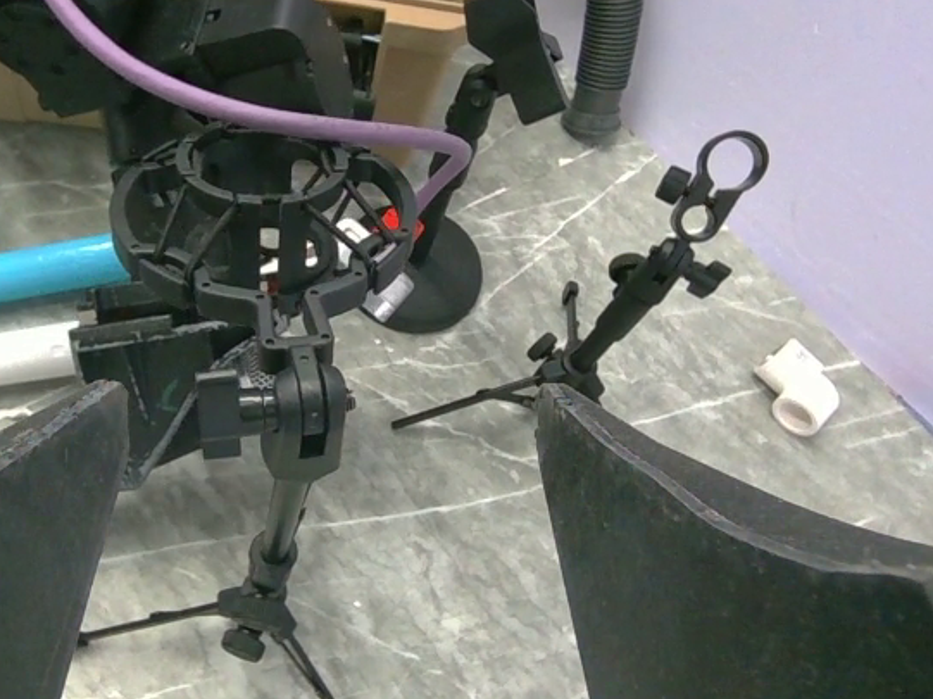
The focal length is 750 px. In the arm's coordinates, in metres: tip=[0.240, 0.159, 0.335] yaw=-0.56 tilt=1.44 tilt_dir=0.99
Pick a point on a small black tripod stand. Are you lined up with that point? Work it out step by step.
Small black tripod stand: pixel (281, 413)
Spot straight below the gripper: (271, 585)
Error right in the picture ≈ -0.008 m
Error up in the picture ≈ 0.010 m
Picture right, in the arm's axes = (cos(yaw), sin(yaw)) = (cos(-0.56), sin(-0.56)) = (0.847, -0.531)
Picture up, in the arm's axes = (-sin(yaw), cos(yaw)) = (0.531, 0.847)
Move = error right × picture right + error up × picture up = -0.008 × (0.847, -0.531) + 0.010 × (0.531, 0.847) = (-0.001, 0.013) m
Target = tip + move = (0.240, 0.159) + (-0.001, 0.013) = (0.239, 0.172) m
Distance to move = √((-0.001)² + 0.013²) = 0.013 m
Lined up (within 0.02 m)? 0.013 < 0.02, so yes
